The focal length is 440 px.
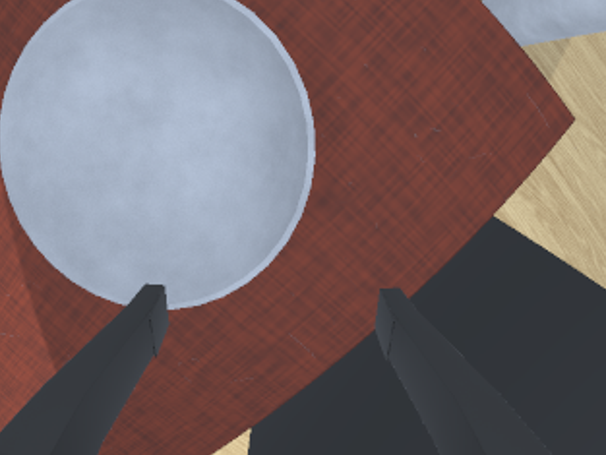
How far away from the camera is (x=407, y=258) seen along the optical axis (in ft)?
0.83

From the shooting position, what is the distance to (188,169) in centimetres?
22.9

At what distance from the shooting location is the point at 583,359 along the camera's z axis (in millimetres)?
467

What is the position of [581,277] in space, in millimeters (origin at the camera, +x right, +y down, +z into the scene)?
(413, 85, 561)

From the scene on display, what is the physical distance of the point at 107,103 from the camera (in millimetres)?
216

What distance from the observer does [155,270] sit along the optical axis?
22.1 centimetres

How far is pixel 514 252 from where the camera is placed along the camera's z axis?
74.3 centimetres

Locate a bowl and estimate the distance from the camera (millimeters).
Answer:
(157, 142), 225 millimeters

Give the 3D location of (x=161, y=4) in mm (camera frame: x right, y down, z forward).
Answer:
(-66, -104, 179)

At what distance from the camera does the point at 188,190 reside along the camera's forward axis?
9.17 inches

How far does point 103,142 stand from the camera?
0.731 feet
